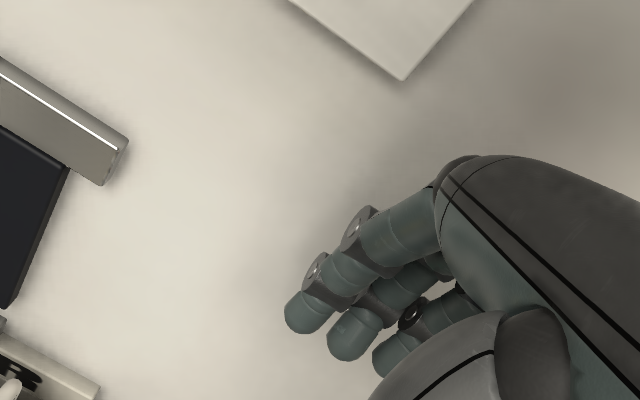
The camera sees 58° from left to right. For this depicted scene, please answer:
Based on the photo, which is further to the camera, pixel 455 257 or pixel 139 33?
pixel 139 33

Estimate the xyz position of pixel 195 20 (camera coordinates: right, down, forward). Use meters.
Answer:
(-0.049, -0.071, 0.230)

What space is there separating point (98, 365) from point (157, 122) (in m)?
0.23

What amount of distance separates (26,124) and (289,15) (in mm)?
141

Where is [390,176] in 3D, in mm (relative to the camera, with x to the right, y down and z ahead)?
(31, -10, 254)

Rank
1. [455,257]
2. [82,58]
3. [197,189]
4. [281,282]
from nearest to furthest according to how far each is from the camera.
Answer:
[455,257]
[82,58]
[197,189]
[281,282]

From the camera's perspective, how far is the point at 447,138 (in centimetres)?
23.6

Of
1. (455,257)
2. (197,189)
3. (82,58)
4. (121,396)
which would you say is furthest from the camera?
(121,396)

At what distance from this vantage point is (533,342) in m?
0.08

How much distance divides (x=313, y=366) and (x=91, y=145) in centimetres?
18.2

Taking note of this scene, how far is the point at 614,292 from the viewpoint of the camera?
77 mm

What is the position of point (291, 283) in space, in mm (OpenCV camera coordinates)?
(-15, 45, 312)

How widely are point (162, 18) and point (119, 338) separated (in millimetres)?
234

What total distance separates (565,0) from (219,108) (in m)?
0.14

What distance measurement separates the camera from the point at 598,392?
0.07m

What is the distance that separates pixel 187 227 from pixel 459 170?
0.649 feet

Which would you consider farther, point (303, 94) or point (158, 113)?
point (158, 113)

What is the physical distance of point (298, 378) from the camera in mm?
364

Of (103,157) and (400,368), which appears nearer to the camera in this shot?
(400,368)

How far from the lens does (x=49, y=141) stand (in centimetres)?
27.6

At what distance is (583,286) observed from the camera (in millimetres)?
82

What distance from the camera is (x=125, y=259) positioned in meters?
0.33

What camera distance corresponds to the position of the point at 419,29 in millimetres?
199
